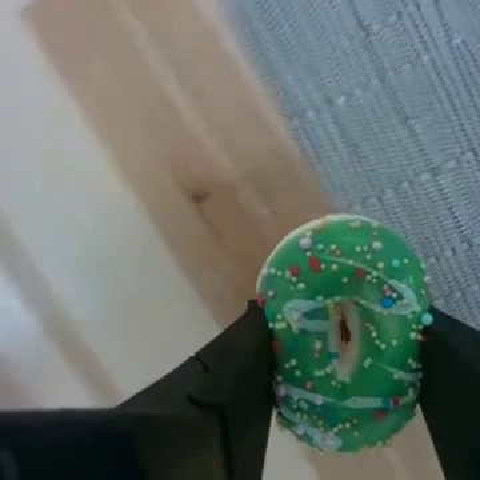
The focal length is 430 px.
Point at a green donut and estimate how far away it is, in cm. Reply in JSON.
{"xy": [342, 282], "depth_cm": 8.9}
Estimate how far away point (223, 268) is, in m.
0.110
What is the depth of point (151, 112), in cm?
10.3
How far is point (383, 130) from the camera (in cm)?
10.1
